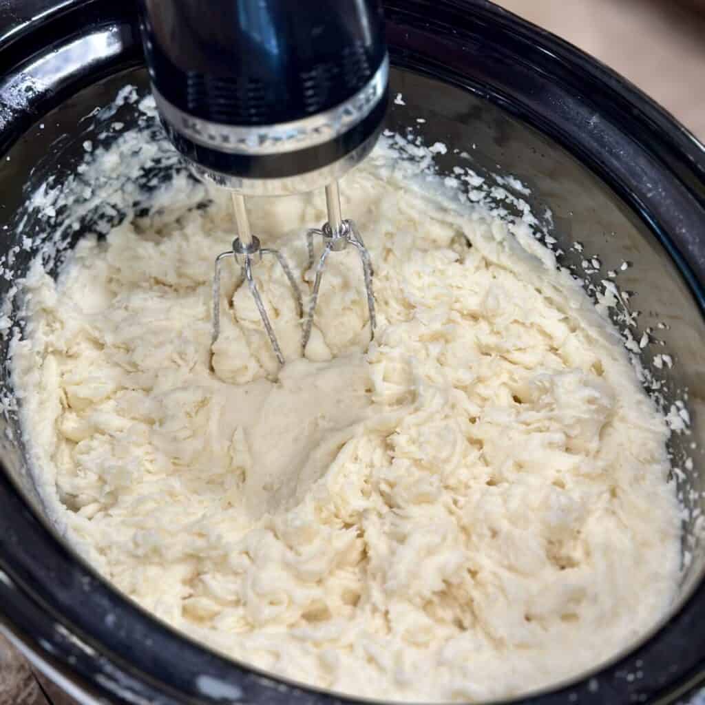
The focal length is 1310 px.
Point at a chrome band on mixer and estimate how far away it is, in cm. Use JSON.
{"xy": [283, 130], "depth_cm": 53.8}
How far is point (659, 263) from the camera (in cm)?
65.1
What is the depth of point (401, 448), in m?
0.660
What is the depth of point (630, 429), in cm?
67.4
